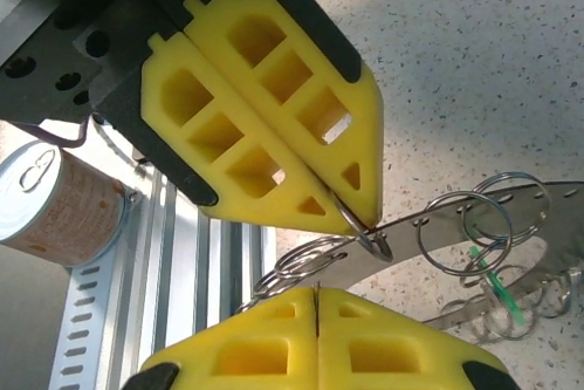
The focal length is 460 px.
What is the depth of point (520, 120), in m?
0.262
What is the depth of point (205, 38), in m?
0.100
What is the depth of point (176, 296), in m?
0.294
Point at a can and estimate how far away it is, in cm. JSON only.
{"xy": [50, 207], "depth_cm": 28.8}
